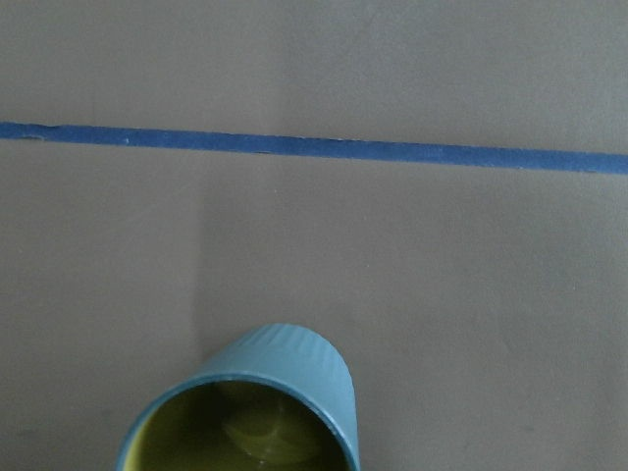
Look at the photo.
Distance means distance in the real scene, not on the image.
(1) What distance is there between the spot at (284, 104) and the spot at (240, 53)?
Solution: around 1.4 in
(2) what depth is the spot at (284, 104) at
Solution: around 9.6 in
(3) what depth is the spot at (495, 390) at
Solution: around 9.2 in
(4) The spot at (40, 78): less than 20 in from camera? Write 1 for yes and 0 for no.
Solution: 1
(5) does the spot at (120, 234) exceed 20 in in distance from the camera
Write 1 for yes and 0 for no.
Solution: 0
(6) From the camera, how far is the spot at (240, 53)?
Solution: around 9.7 in
